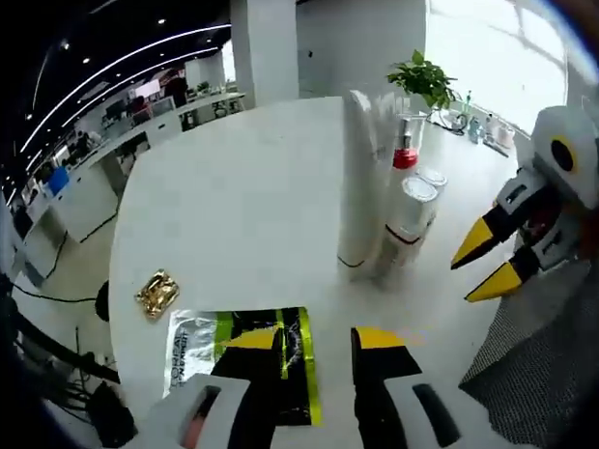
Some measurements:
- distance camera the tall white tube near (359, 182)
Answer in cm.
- 12.5 centimetres
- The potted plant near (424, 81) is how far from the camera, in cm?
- 69.9 centimetres
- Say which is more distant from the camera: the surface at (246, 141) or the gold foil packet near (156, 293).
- the surface at (246, 141)
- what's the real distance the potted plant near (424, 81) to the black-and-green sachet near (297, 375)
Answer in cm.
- 120.7 centimetres
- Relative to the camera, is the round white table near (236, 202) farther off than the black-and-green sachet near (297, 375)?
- yep
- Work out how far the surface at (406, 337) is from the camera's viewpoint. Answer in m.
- 0.159 metres
